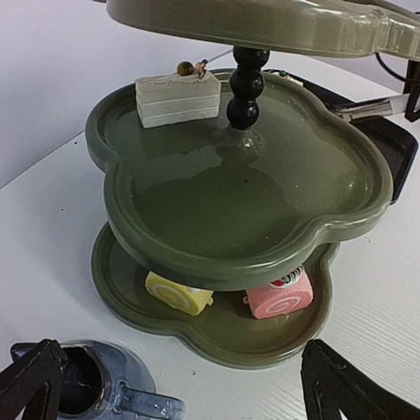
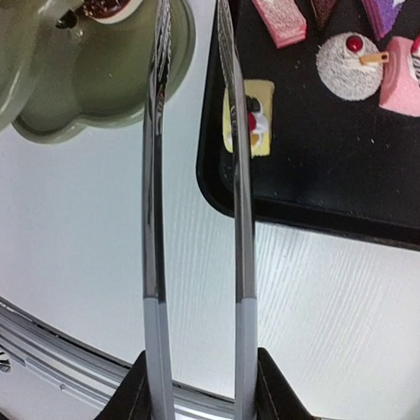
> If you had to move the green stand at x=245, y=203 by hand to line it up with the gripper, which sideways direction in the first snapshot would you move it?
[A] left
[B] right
[A] left
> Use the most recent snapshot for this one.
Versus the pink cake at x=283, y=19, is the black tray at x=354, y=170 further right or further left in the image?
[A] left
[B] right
[B] right
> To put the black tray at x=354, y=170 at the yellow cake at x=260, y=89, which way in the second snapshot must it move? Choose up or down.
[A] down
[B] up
[B] up
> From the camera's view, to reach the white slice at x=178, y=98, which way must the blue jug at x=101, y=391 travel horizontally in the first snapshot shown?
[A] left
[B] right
[B] right
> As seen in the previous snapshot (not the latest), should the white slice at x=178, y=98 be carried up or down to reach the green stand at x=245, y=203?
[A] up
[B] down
[B] down
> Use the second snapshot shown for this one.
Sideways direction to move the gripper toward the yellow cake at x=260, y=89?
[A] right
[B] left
[A] right
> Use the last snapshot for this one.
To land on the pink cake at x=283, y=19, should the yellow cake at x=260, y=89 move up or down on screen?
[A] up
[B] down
[A] up
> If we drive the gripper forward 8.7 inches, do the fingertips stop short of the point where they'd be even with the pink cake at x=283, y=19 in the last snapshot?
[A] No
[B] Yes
[A] No
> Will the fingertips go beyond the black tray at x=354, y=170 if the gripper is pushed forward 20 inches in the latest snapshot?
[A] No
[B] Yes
[B] Yes
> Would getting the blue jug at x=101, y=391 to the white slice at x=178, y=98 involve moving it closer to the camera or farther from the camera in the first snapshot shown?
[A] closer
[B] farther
[B] farther
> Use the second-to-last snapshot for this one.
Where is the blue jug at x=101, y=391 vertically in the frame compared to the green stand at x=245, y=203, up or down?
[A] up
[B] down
[B] down
